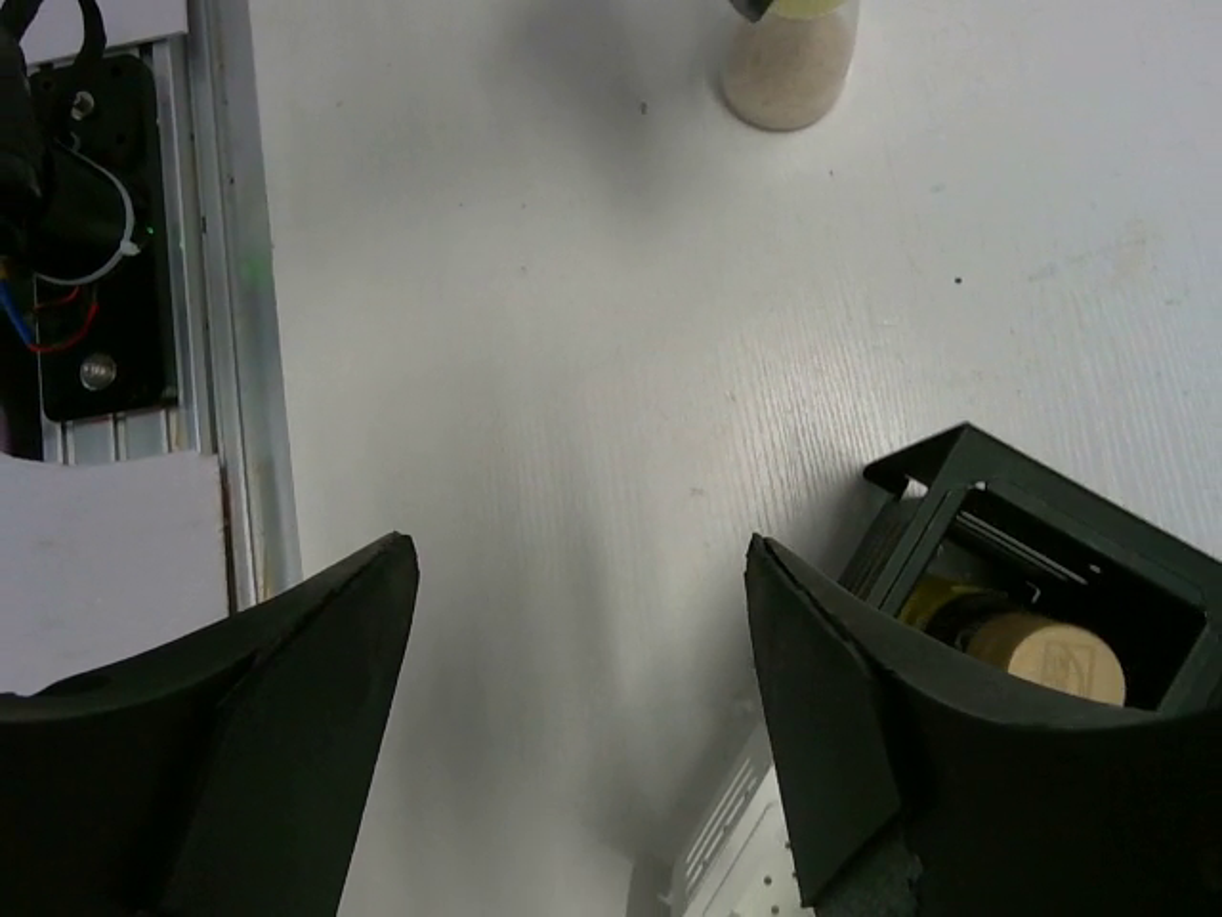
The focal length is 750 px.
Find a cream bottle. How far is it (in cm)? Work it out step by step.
Location: (787, 58)
Endpoints: (720, 65), (848, 65)
Size in pixels = 848 - 720 = 128 px
Actual size ~ 6.0 cm
Depth = focal length * actual size / size in pixels = 750 * 6.0 / 128 = 35.2 cm
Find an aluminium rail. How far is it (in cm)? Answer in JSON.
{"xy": [230, 287], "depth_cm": 40.5}
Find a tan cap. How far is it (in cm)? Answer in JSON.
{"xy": [1041, 650], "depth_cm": 17.5}
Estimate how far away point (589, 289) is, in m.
0.38
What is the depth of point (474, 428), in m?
0.38
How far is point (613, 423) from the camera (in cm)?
37.1
